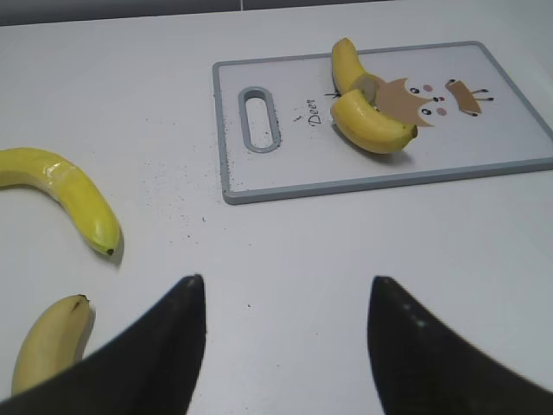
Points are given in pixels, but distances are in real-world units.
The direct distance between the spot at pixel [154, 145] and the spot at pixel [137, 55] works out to 17.6 centimetres.
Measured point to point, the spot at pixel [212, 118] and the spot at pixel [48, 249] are 21.6 centimetres apart.
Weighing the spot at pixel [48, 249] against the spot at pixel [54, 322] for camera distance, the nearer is the spot at pixel [54, 322].
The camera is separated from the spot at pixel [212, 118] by 48.7 centimetres.
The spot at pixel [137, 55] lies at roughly 56.7 centimetres from the camera.
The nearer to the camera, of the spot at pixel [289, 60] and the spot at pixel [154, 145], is the spot at pixel [154, 145].
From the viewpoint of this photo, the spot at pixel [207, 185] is 42.5 centimetres away.
